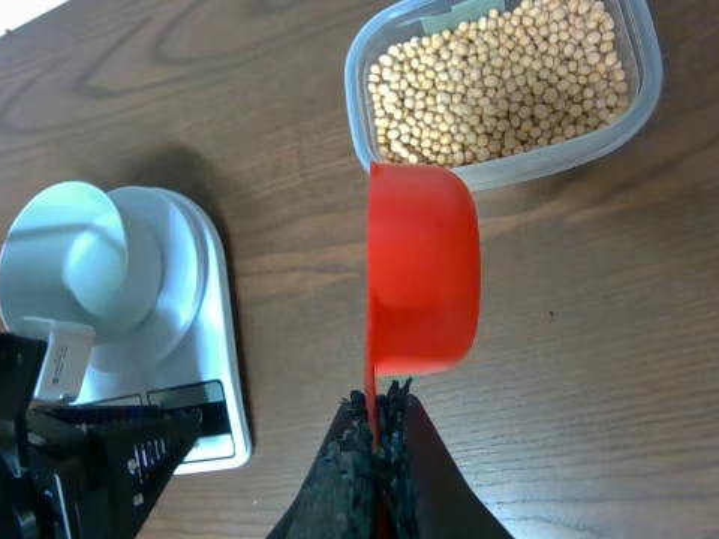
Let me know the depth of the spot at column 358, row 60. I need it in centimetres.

28.6 cm

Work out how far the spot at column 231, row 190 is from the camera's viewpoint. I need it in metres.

0.389 m

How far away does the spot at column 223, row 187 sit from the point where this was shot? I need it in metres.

0.392 m

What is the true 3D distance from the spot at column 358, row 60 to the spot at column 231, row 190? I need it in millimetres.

156 mm

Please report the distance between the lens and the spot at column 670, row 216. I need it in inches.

11.0 in

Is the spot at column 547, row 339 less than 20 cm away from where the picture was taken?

No

